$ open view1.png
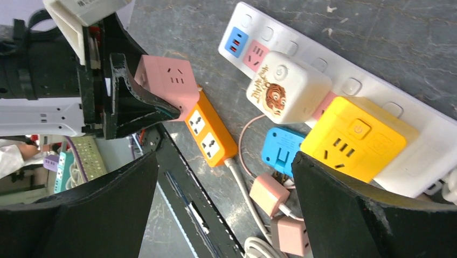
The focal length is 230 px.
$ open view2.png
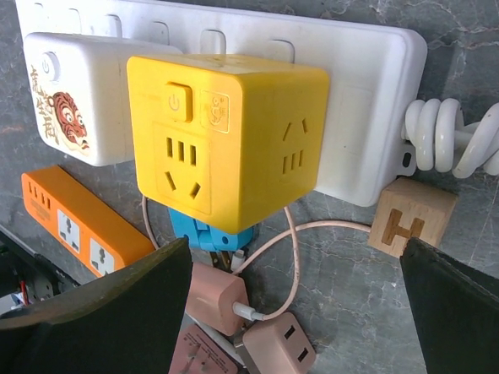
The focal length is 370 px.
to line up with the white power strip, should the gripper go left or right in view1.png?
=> right
